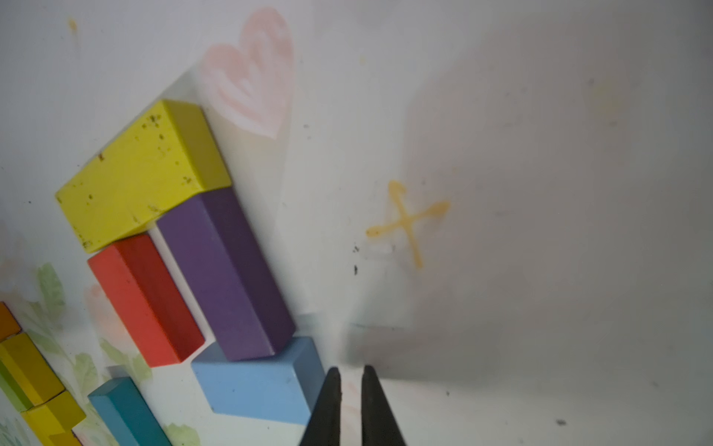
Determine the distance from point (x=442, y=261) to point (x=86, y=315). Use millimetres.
roughly 244 mm
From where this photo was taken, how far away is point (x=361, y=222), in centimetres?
roughly 8.3 cm
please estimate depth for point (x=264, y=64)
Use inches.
roughly 3.1 in
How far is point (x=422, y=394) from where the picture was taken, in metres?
roughly 0.095 m
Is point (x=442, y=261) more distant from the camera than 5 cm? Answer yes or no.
yes
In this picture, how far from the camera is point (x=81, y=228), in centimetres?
roughly 11.5 cm
